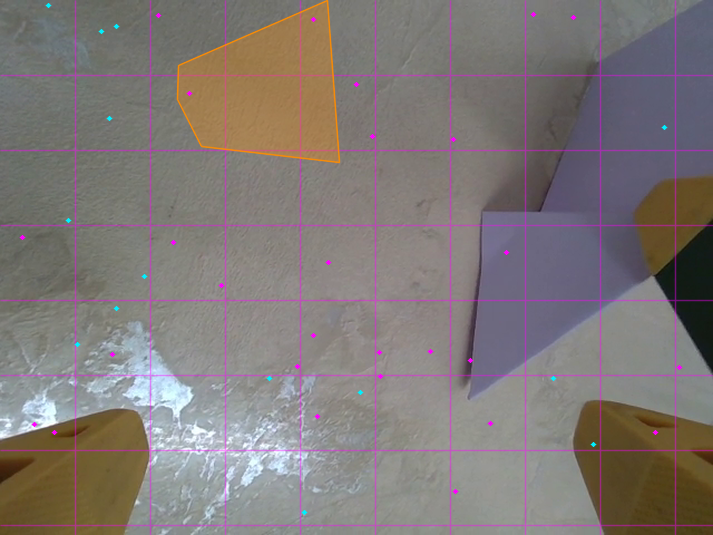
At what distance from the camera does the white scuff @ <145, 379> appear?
0.139 m
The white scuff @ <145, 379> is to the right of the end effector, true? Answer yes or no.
no
